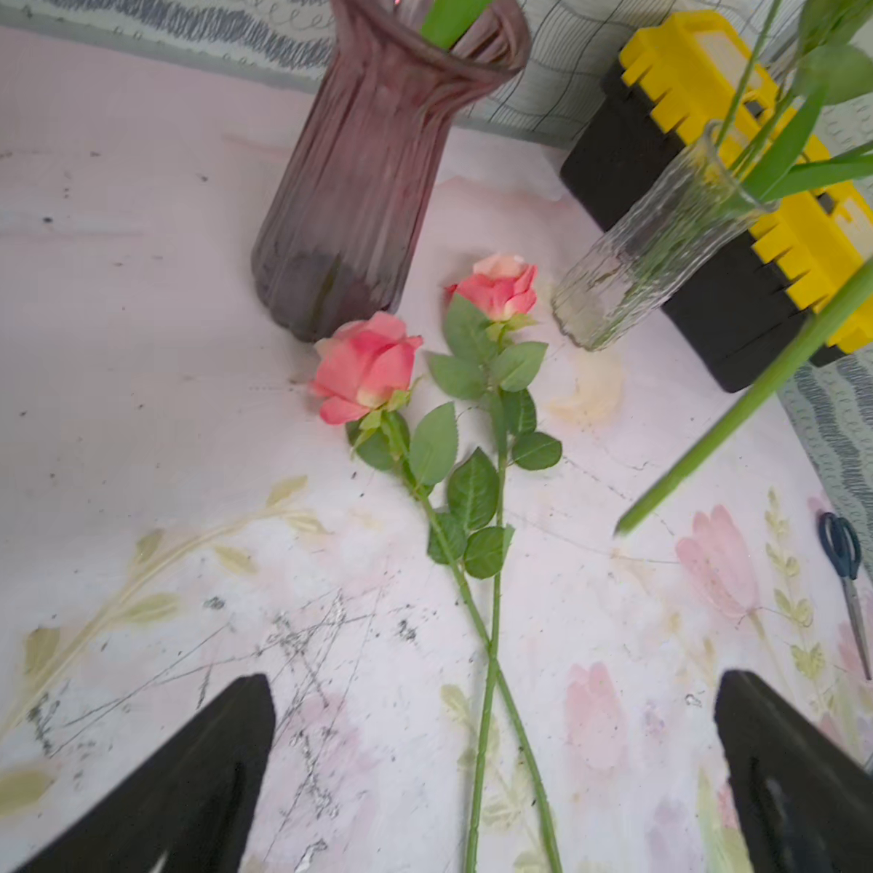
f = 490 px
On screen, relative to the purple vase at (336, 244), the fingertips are lower.
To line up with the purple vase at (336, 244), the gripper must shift left.
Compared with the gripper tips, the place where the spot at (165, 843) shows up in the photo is lower.
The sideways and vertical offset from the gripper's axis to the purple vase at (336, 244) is 8.9 centimeters left and 4.8 centimeters up.
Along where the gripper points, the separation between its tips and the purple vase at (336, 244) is 22.8 centimeters.
